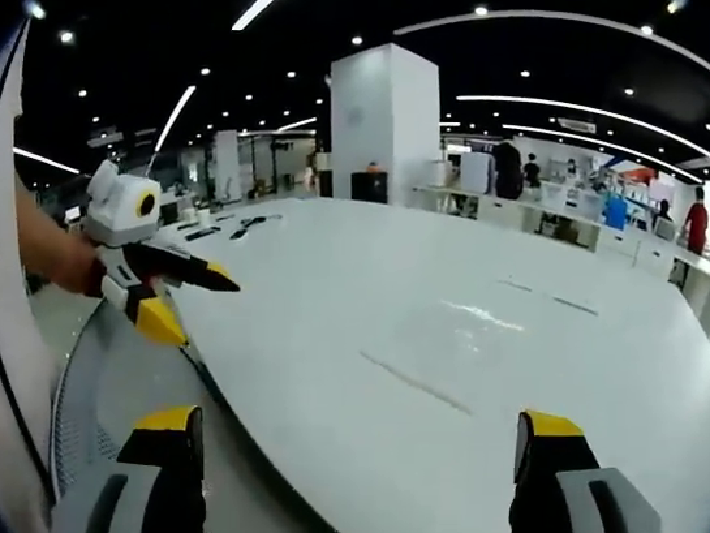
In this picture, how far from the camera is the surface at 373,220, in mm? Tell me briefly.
Approximately 1136 millimeters.
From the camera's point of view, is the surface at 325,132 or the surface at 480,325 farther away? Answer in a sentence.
That would be the surface at 325,132.
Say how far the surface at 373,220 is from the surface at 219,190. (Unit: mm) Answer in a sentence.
My estimate is 6091 millimeters.
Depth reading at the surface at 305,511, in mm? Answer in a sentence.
I'd estimate 160 millimeters.
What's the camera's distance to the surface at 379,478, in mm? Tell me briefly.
Maybe 188 millimeters.
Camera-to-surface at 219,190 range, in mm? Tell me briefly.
5941 millimeters, roughly.
